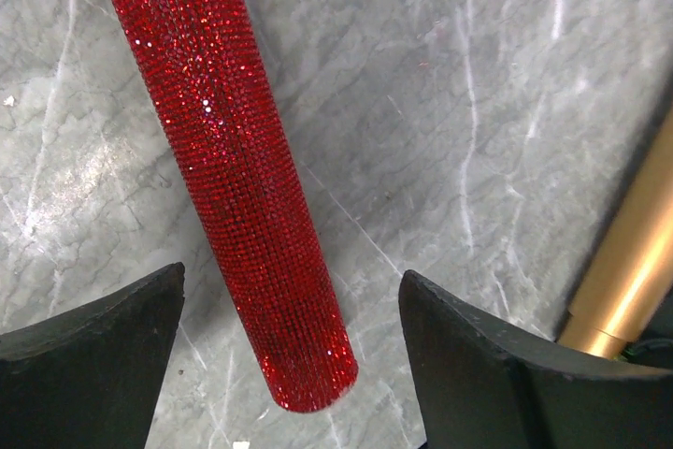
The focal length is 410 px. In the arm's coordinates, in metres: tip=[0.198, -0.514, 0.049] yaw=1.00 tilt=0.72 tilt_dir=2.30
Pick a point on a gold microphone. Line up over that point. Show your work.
Gold microphone: pixel (645, 248)
Spot straight below the gripper: (291, 274)
Offset right in the image: about 0.170 m
Offset up in the image: about 0.002 m
Image right, in the arm's axes = (cos(yaw), sin(yaw)) = (cos(1.00), sin(1.00)) = (0.540, 0.841)
Image up, in the arm's axes = (-sin(yaw), cos(yaw)) = (-0.841, 0.540)
Move = offset right * image right + offset up * image up = 0.170 * (0.540, 0.841) + 0.002 * (-0.841, 0.540) = (0.090, 0.144) m
Target = tip + move = (0.198, -0.514) + (0.090, 0.144) = (0.288, -0.370) m
Distance to move = sqrt(0.090^2 + 0.144^2) = 0.170 m
Already lined up (within 0.02 m)? 0.170 >= 0.02, so no
